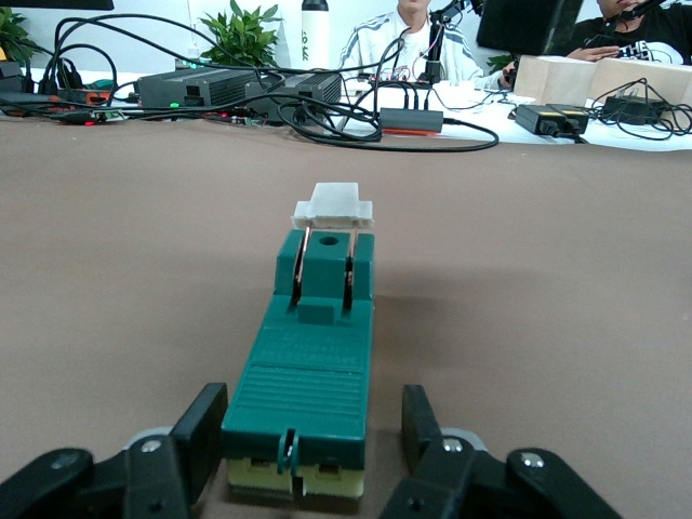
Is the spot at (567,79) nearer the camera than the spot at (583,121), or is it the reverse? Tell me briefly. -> The spot at (583,121), by the look of it.
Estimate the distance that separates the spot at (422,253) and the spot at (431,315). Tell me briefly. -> Looks like 7.0 cm.
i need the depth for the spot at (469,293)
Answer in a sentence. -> I'd say 24.3 cm.
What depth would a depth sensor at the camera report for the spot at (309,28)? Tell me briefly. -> Close to 105.2 cm.
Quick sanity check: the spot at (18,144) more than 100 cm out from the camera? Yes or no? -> No.
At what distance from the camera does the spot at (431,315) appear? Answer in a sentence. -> Its depth is about 22.3 cm.
